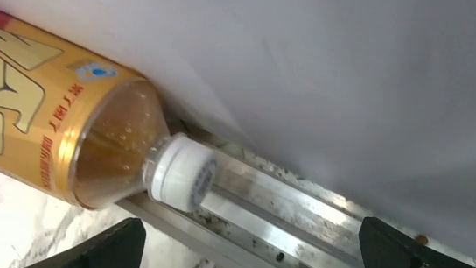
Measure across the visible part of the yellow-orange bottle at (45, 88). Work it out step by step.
Actual span ≈ 6.0 cm
Endpoints: (7, 173), (67, 41)
Span in the image = √((67 - 7)² + (173 - 41)²) = 145 px
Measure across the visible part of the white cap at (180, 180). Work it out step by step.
Actual span ≈ 2.7 cm
Endpoints: (171, 205), (196, 143)
Span in the image = √((196 - 171)² + (205 - 143)²) = 67 px
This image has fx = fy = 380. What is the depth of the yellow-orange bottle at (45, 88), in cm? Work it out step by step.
Depth = focal length · actual span / span in the image = 380 · 6.0 / 145 = 15.7 cm
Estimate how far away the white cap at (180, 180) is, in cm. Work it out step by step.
Depth = focal length · actual span / span in the image = 380 · 2.7 / 67 = 15.3 cm
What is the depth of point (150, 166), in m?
0.15
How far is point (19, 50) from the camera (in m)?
0.15
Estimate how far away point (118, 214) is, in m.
0.19
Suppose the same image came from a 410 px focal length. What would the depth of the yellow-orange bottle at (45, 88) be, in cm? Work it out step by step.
Depth = focal length · actual span / span in the image = 410 · 6.0 / 145 = 17.0 cm
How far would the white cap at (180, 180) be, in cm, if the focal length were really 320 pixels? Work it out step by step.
Depth = focal length · actual span / span in the image = 320 · 2.7 / 67 = 12.9 cm
